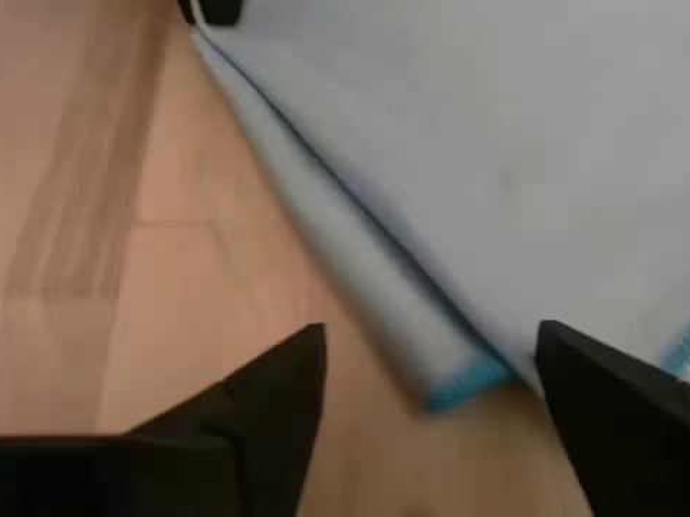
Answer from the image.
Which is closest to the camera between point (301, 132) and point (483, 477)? point (483, 477)
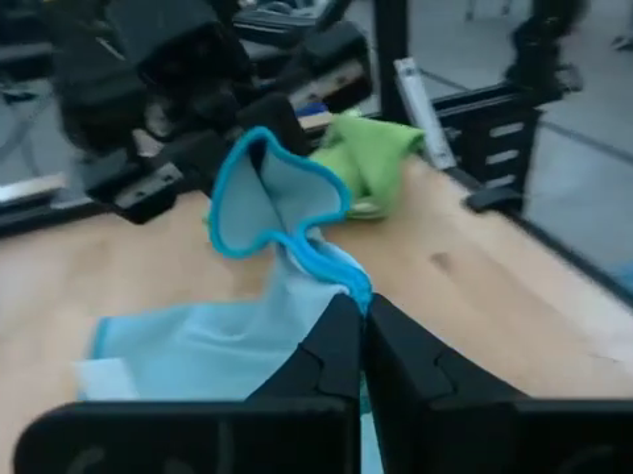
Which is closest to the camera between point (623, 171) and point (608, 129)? point (623, 171)
